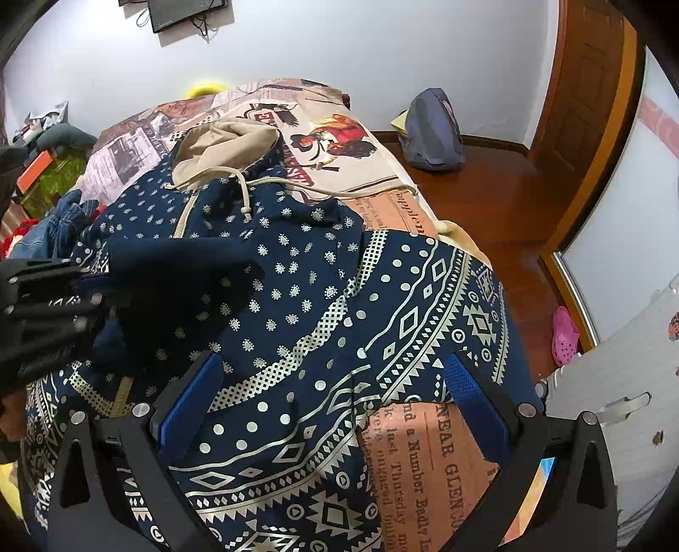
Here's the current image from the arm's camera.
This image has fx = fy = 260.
Question: Range to point (316, 155)? No need to be exact. Spell it out.
Answer: forty-two centimetres

Question: Camera distance of point (367, 180)? No need to be exact. Spell it out.
Answer: thirty-six centimetres

Question: How far does point (359, 85) lie from the point of view of this shot? No need to be exact. Spell it out.
Answer: one hundred eleven centimetres

Question: What distance is there between point (316, 155) and point (478, 397)? No need to be exact. Spell it out.
Answer: forty-four centimetres

Question: how far apart point (367, 180) and point (359, 85)
No need to be exact. Spell it out.
Answer: one hundred seventeen centimetres

Question: is point (481, 225) closer than 50 centimetres to the camera
(yes/no)
Answer: no

Question: Of point (241, 156) and point (478, 397), which lies nearer to the camera?
Answer: point (478, 397)

